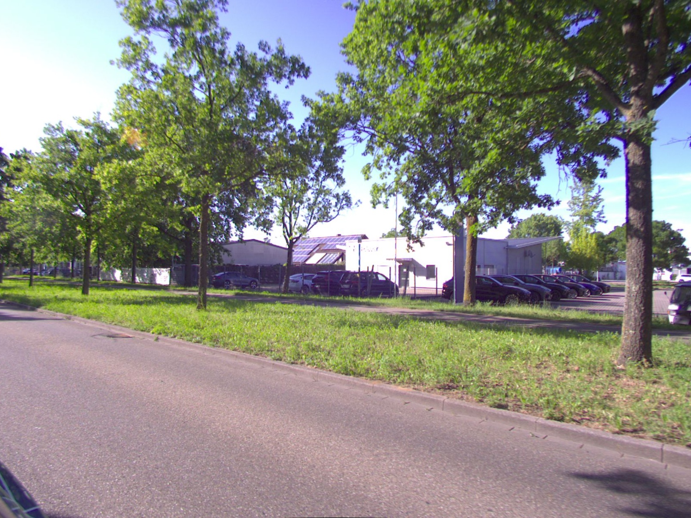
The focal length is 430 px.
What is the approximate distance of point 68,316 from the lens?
13663 mm

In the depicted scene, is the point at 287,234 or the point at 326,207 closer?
the point at 326,207

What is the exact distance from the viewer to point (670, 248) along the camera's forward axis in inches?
2262

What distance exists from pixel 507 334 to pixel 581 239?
46.2m

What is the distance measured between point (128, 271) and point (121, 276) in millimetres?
2234

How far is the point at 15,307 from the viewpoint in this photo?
1815 centimetres

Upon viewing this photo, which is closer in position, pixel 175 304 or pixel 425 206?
pixel 175 304

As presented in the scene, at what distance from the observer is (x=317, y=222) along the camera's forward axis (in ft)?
78.4

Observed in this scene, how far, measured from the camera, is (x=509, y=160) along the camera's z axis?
832 centimetres

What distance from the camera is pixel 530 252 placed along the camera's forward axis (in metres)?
46.9

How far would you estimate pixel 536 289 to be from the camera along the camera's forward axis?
25363 millimetres

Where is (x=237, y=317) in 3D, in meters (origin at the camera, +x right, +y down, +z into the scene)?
(-3.10, 1.65, 12.35)

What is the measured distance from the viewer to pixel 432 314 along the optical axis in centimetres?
1358

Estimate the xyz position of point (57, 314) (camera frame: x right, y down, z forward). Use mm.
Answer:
(-9808, 1820, 14496)

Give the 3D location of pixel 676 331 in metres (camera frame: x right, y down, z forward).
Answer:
(7.40, 1.58, 9.75)

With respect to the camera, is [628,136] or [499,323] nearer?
[628,136]

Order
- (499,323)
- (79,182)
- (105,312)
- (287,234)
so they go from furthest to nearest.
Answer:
(287,234) > (79,182) > (105,312) > (499,323)

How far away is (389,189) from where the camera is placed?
19888 millimetres

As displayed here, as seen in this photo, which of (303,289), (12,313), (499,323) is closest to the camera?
(499,323)

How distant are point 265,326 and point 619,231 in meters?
71.6

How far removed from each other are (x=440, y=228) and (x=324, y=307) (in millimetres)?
8366

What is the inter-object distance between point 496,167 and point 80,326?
1128cm

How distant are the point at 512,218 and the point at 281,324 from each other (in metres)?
10.1
